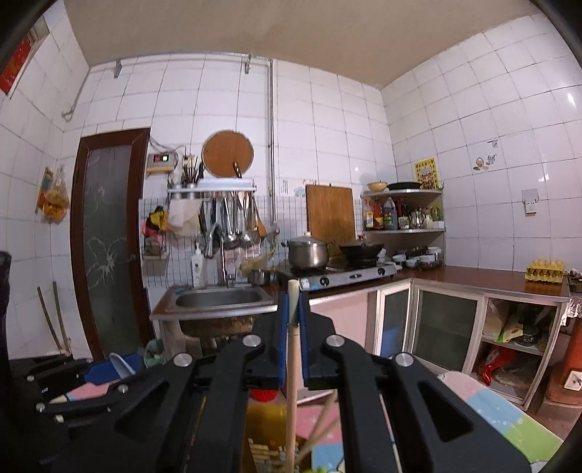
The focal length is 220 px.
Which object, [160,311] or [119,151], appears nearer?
[160,311]

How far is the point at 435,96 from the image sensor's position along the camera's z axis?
1445mm

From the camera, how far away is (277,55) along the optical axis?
5.028 feet

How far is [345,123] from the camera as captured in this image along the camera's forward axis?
1.858 meters

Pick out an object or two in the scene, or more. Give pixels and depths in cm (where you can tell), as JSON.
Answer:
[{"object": "box", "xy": [265, 418], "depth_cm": 15.3}, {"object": "upright wooden stick", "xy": [292, 364]}]

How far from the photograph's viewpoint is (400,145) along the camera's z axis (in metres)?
1.983

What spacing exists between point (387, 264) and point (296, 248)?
2.087 feet

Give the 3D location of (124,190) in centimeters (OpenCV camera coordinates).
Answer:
(-115.4, -33.3, 121.0)

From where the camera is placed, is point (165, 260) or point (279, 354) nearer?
point (279, 354)

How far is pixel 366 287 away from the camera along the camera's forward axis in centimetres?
120.0

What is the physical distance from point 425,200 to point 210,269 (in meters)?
1.810

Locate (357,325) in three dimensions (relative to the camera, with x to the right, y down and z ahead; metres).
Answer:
(0.396, 0.520, 1.246)

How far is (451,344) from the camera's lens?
1.010m

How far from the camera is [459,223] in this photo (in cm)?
145.8

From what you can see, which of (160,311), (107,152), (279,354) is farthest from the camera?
(107,152)

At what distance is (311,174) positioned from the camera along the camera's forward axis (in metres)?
1.714

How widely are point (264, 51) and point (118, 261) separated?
6.770 feet

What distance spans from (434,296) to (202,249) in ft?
4.959
